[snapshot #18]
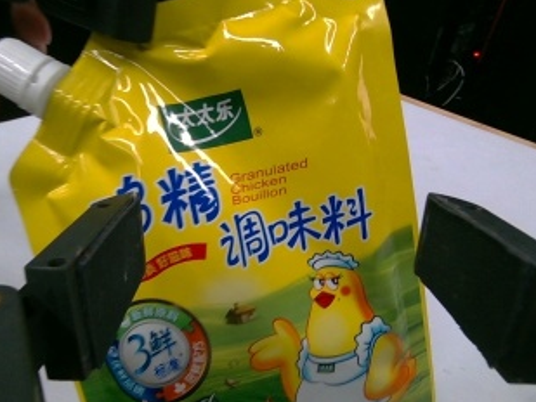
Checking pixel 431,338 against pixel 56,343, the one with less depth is pixel 56,343.
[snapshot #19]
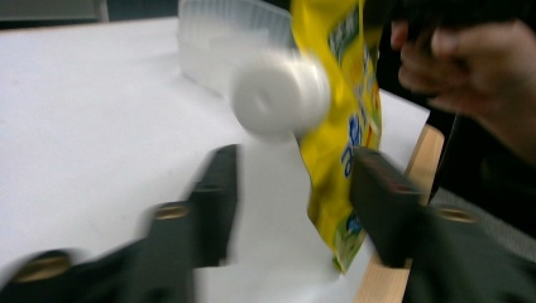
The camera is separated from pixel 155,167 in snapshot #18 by 13.6 cm.
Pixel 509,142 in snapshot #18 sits 43.4 cm from the camera.
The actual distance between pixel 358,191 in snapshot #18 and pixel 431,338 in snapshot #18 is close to 14.1 cm.
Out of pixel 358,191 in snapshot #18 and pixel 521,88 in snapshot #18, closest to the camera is pixel 358,191 in snapshot #18.
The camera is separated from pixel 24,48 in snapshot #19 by 35.5 cm.
